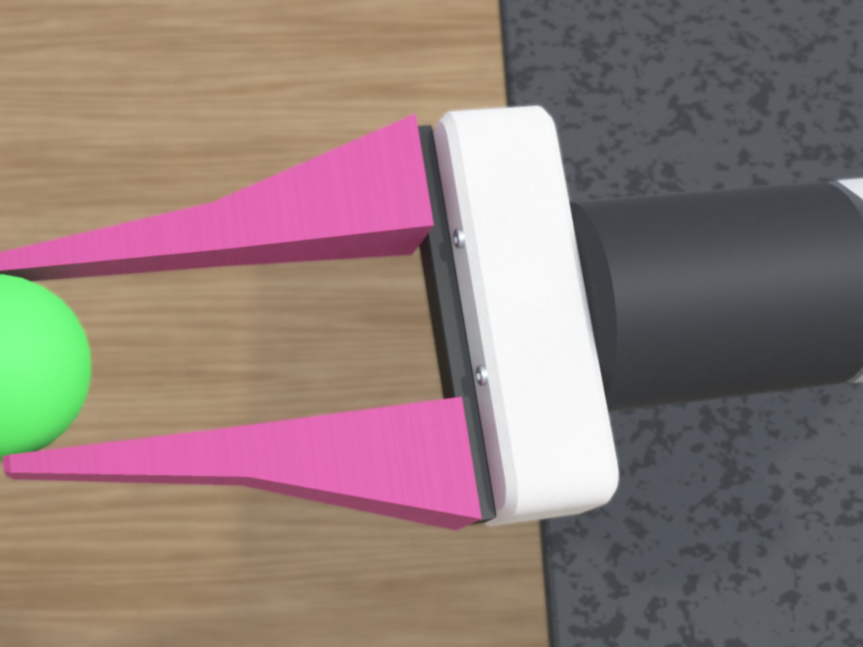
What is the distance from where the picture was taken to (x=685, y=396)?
36.0cm

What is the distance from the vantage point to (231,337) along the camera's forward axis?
1.44m

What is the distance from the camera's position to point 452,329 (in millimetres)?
351

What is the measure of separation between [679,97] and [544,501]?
47.0 cm

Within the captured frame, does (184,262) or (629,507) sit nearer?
(184,262)

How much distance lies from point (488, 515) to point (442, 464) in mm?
18

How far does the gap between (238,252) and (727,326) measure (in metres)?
0.12

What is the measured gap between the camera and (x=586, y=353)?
343 mm

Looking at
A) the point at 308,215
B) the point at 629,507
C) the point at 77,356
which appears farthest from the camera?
the point at 629,507

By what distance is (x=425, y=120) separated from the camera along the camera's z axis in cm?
161.4

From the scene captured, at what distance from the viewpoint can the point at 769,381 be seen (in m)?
0.36

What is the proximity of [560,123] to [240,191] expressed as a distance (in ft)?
1.41

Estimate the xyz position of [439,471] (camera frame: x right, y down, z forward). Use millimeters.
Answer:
(2, 34, 335)

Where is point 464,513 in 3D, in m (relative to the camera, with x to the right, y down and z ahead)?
(0.008, 0.044, 0.333)

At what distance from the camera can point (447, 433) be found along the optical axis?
337 mm

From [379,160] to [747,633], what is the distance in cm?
31.5

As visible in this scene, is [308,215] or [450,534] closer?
[308,215]

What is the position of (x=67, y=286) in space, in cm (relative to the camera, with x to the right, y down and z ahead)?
(-37.3, -3.8, 147.4)

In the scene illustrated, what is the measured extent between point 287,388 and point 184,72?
1.526 ft

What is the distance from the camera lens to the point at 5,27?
5.604 ft

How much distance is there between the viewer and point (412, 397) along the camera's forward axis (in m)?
1.39

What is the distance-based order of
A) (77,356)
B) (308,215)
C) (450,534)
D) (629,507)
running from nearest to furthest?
(77,356) < (308,215) < (629,507) < (450,534)

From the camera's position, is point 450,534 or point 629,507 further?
point 450,534
